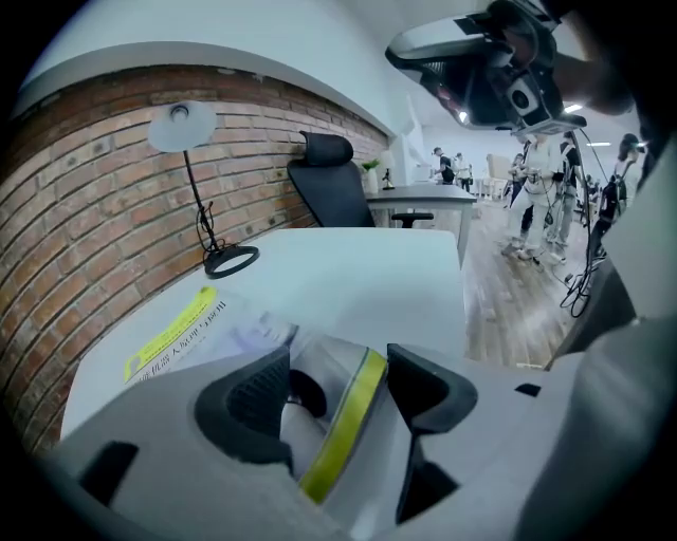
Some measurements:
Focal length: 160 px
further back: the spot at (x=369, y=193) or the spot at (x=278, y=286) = the spot at (x=369, y=193)
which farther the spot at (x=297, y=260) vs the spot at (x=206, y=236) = the spot at (x=206, y=236)
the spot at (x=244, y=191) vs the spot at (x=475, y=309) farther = the spot at (x=475, y=309)
